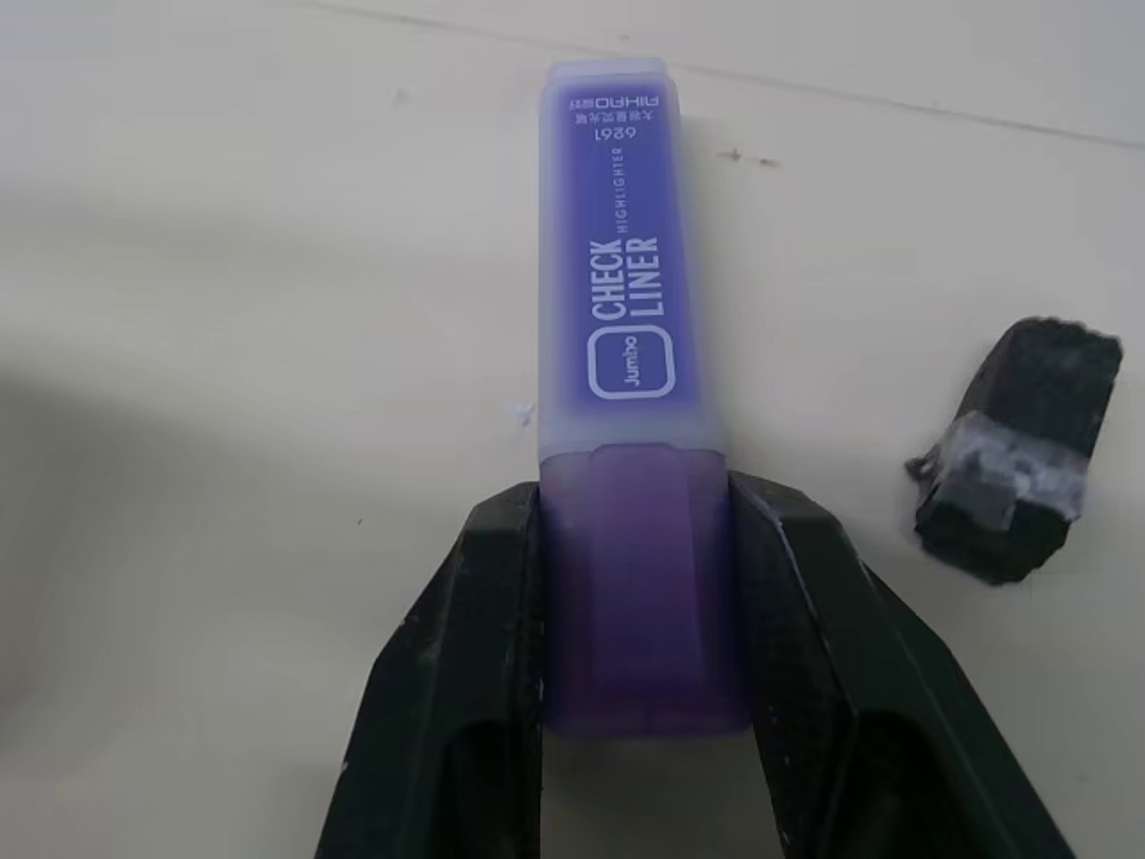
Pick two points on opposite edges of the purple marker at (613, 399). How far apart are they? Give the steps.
Real span ~ 2.3 cm
Edge pixels: (541, 405), (707, 392)
Apparent span = sqrt((707 - 541)**2 + (405 - 392)**2) = 167 px
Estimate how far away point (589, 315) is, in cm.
10.5
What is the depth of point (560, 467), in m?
0.091
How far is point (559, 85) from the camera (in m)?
0.124
